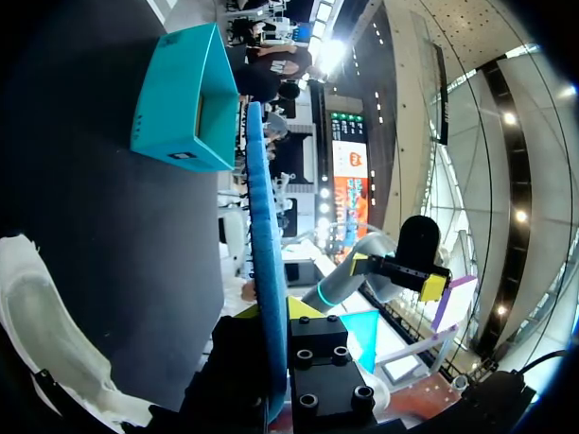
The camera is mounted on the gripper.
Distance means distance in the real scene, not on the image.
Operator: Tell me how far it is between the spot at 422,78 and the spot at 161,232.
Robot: 629 cm or so.
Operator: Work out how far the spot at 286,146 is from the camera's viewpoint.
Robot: Somewhere near 635 cm.
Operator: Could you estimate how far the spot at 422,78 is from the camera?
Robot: Roughly 351 cm.
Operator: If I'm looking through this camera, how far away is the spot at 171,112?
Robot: I'd estimate 26 cm.
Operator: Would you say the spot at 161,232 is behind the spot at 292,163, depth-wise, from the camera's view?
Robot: No
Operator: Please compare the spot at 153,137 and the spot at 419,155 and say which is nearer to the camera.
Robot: It's the spot at 153,137.
